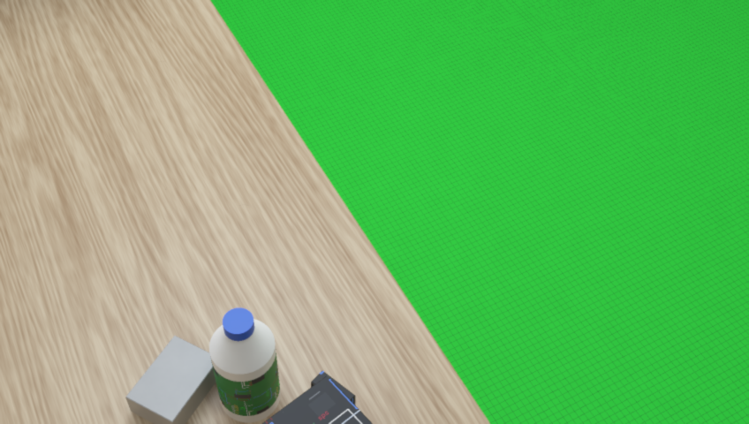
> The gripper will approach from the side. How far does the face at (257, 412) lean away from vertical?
0 degrees
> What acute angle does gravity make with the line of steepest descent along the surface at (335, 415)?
90 degrees
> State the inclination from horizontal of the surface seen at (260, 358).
56 degrees
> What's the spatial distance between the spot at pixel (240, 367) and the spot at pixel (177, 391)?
108 millimetres
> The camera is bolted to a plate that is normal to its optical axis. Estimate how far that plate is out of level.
40 degrees
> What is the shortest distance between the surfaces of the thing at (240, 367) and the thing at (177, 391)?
9 millimetres
